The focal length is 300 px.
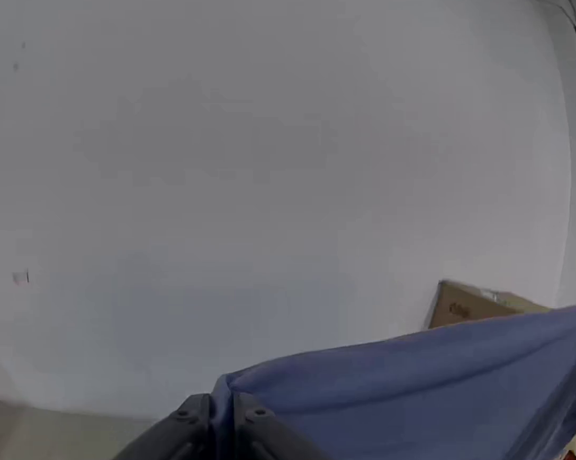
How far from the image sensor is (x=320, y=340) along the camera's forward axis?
2.685 ft

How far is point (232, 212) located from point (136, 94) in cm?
36.2

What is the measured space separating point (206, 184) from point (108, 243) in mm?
265

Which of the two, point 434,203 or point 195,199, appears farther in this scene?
point 434,203

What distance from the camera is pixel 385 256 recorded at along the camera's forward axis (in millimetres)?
872

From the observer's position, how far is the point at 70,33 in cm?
51.4

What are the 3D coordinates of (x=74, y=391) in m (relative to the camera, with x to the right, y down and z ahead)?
(-0.548, 0.419, 0.568)

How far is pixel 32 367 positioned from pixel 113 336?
267 mm

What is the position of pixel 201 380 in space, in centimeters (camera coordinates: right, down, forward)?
(-21.6, 39.7, 69.9)

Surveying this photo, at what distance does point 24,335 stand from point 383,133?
1.118 m

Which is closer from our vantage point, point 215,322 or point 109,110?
point 109,110

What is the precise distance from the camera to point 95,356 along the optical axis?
59.1 centimetres

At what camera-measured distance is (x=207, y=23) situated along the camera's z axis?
641 millimetres

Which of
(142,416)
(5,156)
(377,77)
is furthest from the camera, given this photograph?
(377,77)

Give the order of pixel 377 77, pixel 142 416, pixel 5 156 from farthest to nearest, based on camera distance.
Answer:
1. pixel 377 77
2. pixel 142 416
3. pixel 5 156

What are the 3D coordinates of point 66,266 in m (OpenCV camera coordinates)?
(-0.504, 0.071, 0.558)

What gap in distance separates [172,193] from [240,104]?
0.269 metres

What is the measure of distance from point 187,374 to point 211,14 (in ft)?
3.095

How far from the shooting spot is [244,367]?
739mm

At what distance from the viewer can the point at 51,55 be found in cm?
50.1

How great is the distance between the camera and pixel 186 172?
2.139 ft

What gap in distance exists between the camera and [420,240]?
0.919 m

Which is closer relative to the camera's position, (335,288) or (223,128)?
(223,128)
